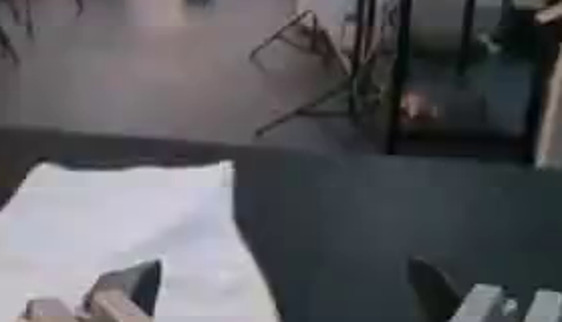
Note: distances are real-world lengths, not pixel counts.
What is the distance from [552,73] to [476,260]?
2203mm

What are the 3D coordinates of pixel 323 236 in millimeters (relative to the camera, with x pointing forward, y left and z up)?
(527, -32, -58)

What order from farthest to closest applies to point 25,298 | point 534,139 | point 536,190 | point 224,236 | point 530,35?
point 530,35 > point 534,139 > point 536,190 > point 224,236 > point 25,298

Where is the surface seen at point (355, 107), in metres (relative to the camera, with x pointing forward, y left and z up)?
(2.560, -0.282, 0.206)

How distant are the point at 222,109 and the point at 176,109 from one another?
8.07 inches

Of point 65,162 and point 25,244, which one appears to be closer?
point 25,244

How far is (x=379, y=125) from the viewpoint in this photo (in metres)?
2.695

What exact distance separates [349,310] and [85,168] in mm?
297

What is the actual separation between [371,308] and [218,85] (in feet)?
9.310

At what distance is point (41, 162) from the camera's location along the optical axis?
2.037ft

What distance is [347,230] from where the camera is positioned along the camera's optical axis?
53.5 centimetres

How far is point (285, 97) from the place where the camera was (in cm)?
309.0

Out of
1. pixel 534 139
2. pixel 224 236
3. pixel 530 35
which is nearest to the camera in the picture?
pixel 224 236

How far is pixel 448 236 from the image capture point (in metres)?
0.536

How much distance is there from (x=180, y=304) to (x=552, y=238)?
0.301 m

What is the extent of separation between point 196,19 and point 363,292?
407.3 cm

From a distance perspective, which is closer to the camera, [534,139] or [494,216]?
[494,216]

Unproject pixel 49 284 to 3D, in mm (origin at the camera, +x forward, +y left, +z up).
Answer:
(451, 157, -84)

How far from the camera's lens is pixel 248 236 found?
0.522 m

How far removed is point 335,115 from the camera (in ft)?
9.172

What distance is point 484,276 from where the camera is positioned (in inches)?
19.18

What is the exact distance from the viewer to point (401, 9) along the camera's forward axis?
2.209 metres

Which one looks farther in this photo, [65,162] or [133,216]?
[65,162]
